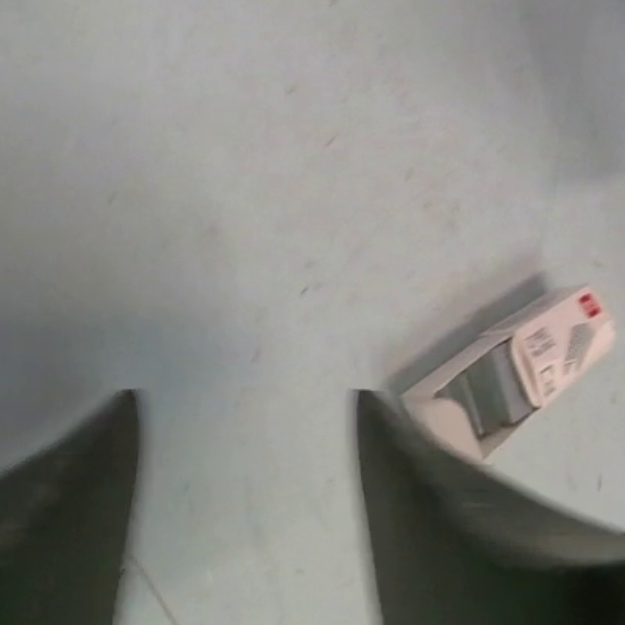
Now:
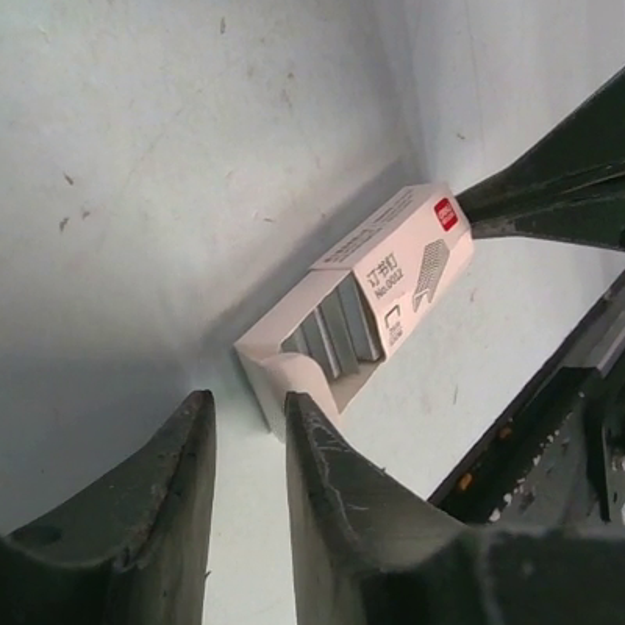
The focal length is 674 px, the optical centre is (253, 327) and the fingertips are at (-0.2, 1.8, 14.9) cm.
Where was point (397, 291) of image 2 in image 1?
[550, 355]
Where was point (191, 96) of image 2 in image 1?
[386, 219]
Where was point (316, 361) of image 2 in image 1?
[464, 412]
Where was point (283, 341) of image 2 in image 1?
[439, 389]
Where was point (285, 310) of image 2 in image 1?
[446, 369]
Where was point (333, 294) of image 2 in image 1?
[486, 358]
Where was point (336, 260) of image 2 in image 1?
[498, 330]
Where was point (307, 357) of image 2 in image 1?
[456, 405]
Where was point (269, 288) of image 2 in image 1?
[434, 356]
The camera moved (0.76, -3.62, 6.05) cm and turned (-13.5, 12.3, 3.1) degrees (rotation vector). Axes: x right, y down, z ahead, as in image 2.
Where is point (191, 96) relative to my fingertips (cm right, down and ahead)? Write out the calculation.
Same point in image 1: (386, 219)
Lens distortion: small
Without the rotation = (386, 219) rotated by (13.5, -12.3, -3.1) degrees = (232, 46)
Shift in y = 46 - 96 = -50 px
Pixels from centre = 46 - 327 = -281 px
Depth = (focal length * move down - pixels from centre * move ahead) / shift = (674 * (-3.62) - (-281) * 6.05) / (-50) = (-2439.88 - (-1700.05)) / (-50) = -739.83 / (-50) = 14.8 cm
Right of the camera = (x - centre x) * depth / focal length = (191 - 253) * 14.8 / 674 = -1.4 cm
Down from the camera = (y - centre y) * depth / focal length = (96 - 327) * 14.8 / 674 = -5.1 cm
Offset = (right, down, depth) - fingertips = (-1.4, -5.1, 14.8) - (-0.2, 1.8, 14.9) = (-1.2, -6.9, -0.1) cm
Between the fingers? no
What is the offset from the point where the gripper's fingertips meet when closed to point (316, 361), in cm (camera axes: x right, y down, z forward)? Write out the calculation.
Same point in image 1: (464, 412)
Lens distortion: small
Without the rotation = (464, 412) rotated by (13.5, -12.3, -3.1) degrees = (312, 244)
Shift in y = 244 - 361 = -117 px
Pixels from centre = 244 - 327 = -83 px
Depth = (focal length * move down - pixels from centre * move ahead) / shift = (674 * (-3.62) - (-83) * 6.05) / (-117) = (-2439.88 - (-502.15)) / (-117) = -1937.73 / (-117) = 16.6 cm
Right of the camera = (x - centre x) * depth / focal length = (316 - 253) * 16.6 / 674 = 1.6 cm
Down from the camera = (y - centre y) * depth / focal length = (361 - 327) * 16.6 / 674 = 0.8 cm
Offset = (right, down, depth) - fingertips = (1.6, 0.8, 16.6) - (-0.2, 1.8, 14.9) = (1.8, -1.0, 1.7) cm
Between the fingers? no
